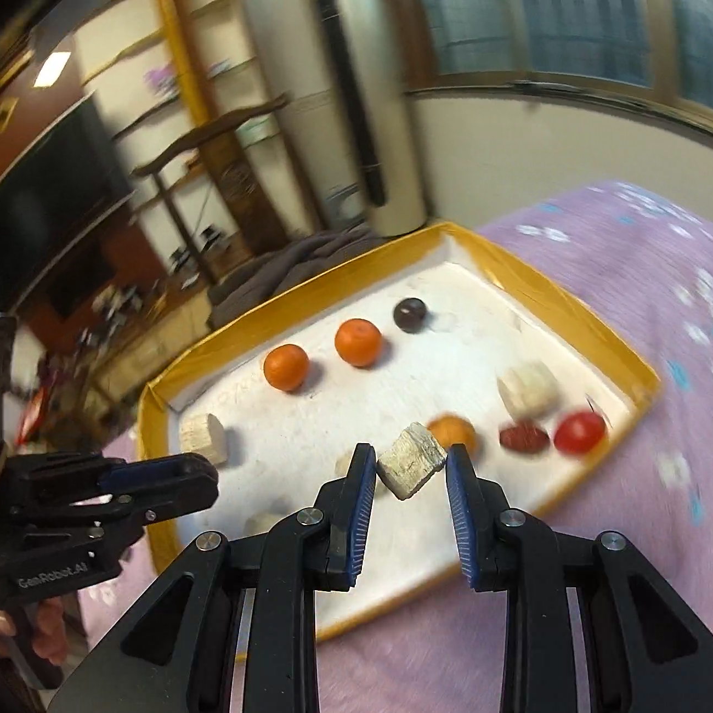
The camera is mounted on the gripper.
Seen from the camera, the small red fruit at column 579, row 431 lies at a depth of 16 centimetres.
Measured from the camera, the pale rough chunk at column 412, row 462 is 11 centimetres away.
